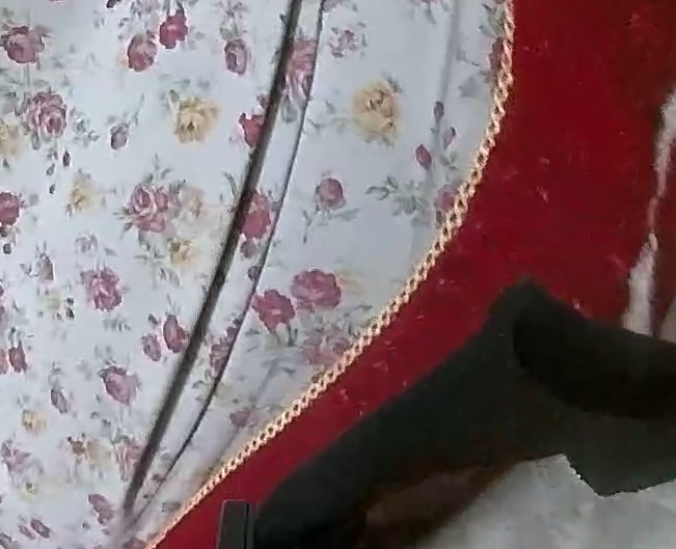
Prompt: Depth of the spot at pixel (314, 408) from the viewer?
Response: Depth: 344 mm.

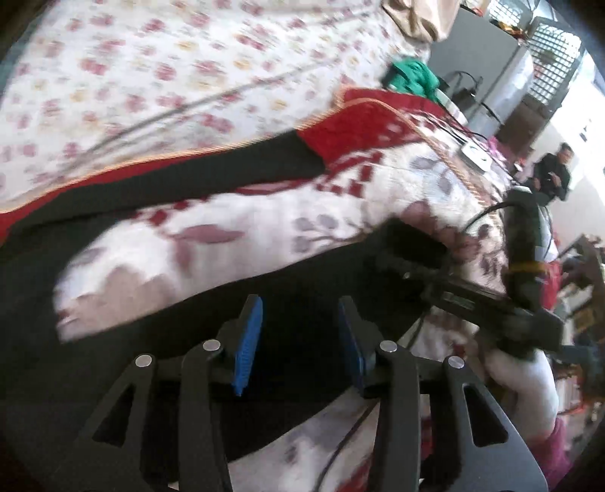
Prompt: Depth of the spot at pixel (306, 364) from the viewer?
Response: Depth: 153 mm.

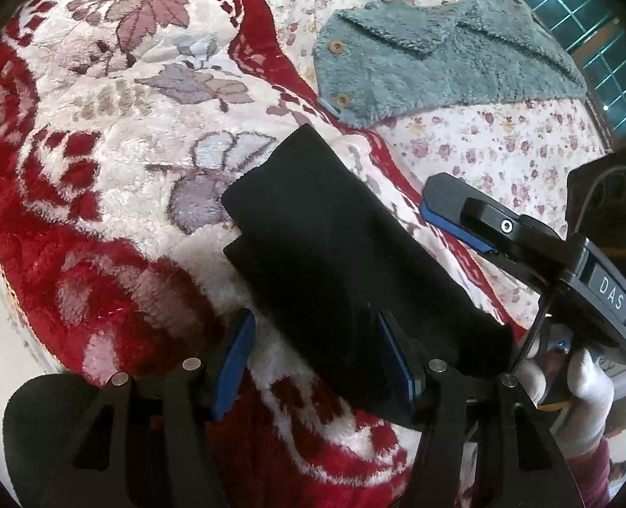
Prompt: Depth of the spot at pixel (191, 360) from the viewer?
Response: Depth: 74 mm.

